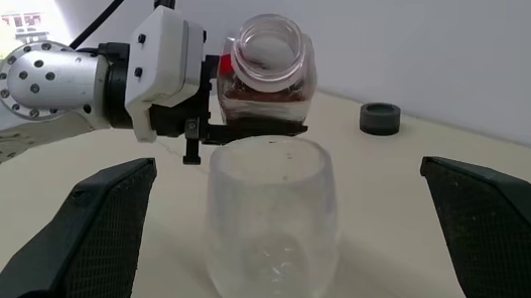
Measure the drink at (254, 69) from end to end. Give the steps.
Actual span ≈ 5.5 cm
Edges: (219, 69), (315, 69)
Span in the image = 315 - 219 = 96 px
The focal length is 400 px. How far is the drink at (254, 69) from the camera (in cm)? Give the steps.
Distance from the camera = focal length · actual span / span in the image = 400 · 5.5 / 96 = 22.9 cm
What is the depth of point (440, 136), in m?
0.629
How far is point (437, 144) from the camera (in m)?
0.602
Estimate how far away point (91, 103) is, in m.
0.250
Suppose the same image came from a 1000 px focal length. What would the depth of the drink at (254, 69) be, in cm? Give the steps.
Distance from the camera = focal length · actual span / span in the image = 1000 · 5.5 / 96 = 57.3 cm
